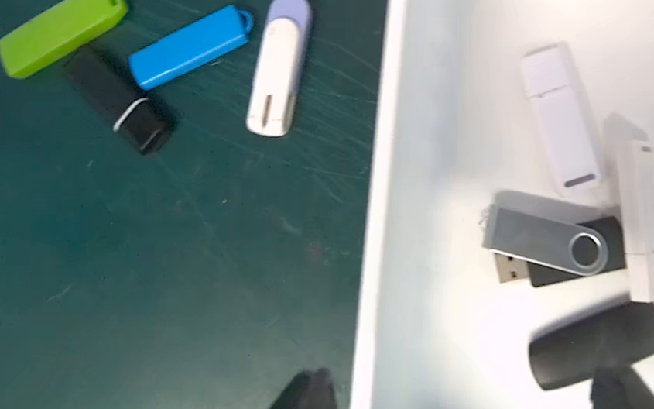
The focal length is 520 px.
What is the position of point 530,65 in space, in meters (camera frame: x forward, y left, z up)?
(0.209, -0.088, 0.056)

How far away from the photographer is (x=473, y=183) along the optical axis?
217 mm

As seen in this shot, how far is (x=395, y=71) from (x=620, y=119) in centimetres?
10.8

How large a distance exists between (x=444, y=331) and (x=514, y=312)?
30 millimetres

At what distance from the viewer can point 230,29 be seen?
0.245 m

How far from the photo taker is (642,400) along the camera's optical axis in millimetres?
78

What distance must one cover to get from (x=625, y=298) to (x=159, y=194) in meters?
0.206

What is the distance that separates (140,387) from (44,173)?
0.100 m

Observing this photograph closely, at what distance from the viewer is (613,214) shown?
19.9 cm

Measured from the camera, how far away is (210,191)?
9.93 inches

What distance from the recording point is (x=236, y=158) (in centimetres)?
25.0

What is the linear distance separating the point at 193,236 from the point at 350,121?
3.29 inches

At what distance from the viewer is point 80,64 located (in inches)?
10.42

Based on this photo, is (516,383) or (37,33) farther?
(37,33)

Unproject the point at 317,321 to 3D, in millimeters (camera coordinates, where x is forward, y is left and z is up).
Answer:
(236, 1, -44)

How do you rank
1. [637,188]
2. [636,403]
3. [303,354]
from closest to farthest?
[636,403]
[637,188]
[303,354]

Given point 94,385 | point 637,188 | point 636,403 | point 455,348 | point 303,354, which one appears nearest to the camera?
point 636,403

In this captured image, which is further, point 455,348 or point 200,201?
point 200,201

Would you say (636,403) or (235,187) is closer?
(636,403)

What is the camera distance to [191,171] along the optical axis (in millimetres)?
255

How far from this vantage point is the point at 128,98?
0.841ft

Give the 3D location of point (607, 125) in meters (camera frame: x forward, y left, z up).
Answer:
(0.201, -0.119, 0.030)

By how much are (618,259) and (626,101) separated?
0.205 ft
